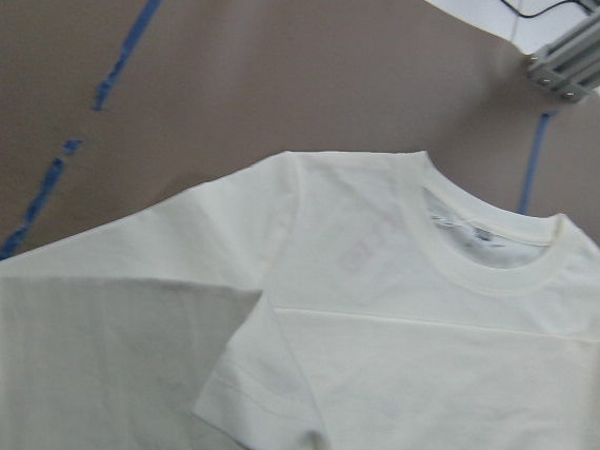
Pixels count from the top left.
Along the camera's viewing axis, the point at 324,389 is 384 millimetres out.
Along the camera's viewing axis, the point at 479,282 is 454 millimetres out.
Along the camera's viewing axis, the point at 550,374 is 453 millimetres out.
